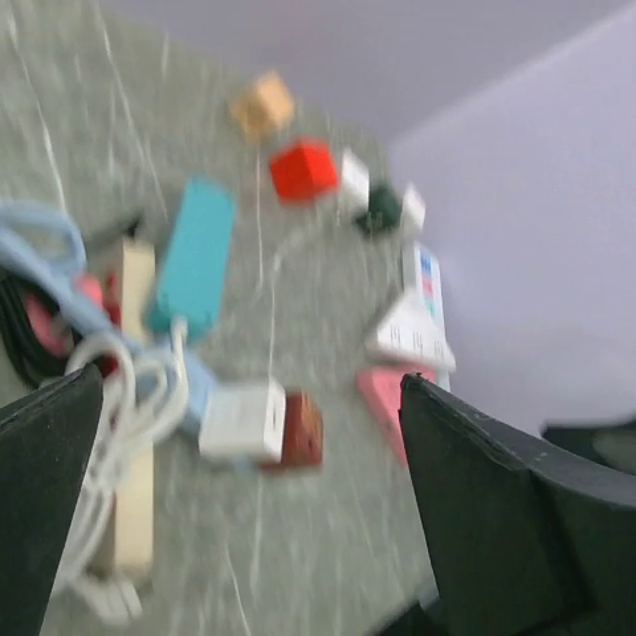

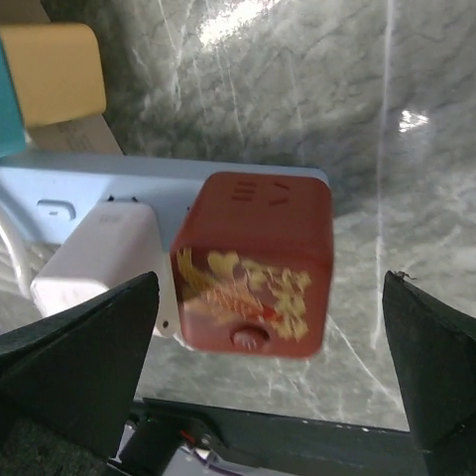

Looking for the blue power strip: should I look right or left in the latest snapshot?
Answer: left
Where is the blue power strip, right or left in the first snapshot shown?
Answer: left
